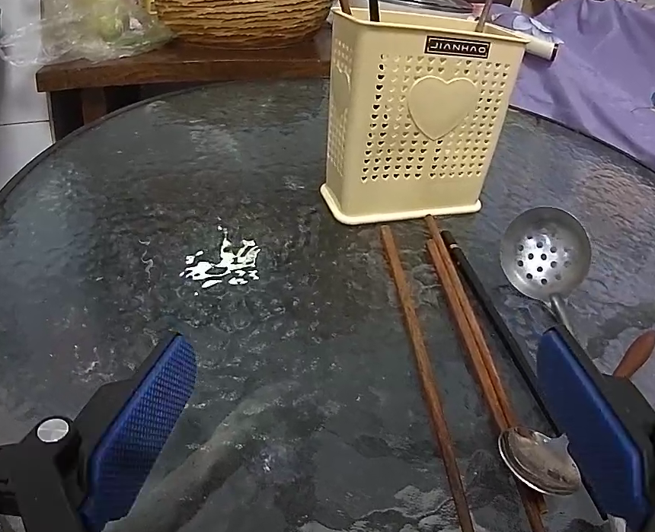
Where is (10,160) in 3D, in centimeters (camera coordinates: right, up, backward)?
(-67.2, 19.2, -79.9)

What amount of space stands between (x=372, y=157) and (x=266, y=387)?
183 mm

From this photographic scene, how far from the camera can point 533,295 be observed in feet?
0.995

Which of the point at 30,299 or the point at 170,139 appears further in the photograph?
the point at 170,139

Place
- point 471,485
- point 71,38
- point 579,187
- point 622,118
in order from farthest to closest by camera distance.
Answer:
1. point 622,118
2. point 71,38
3. point 579,187
4. point 471,485

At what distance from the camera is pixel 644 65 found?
0.817 m

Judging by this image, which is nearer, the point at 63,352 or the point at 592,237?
the point at 63,352

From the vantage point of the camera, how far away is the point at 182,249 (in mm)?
324

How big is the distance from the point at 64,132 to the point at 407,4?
0.721 meters

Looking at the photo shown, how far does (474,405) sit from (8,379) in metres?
0.257

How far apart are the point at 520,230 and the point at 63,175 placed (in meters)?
0.402

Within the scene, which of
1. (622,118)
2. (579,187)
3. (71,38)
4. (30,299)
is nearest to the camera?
(30,299)

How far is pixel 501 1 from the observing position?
98.9cm

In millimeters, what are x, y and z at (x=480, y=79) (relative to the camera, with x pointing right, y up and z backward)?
(111, 134, -307)

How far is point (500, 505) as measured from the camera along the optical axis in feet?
0.612

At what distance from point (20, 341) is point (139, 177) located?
0.682 ft

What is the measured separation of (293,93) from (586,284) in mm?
466

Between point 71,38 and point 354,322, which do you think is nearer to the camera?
point 354,322

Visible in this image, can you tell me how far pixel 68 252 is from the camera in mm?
305

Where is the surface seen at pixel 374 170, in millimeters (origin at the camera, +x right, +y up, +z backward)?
(34, 70, -339)

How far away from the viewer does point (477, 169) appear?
36.4 cm

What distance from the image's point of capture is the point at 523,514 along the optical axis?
18.2cm

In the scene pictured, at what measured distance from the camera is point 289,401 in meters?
0.232
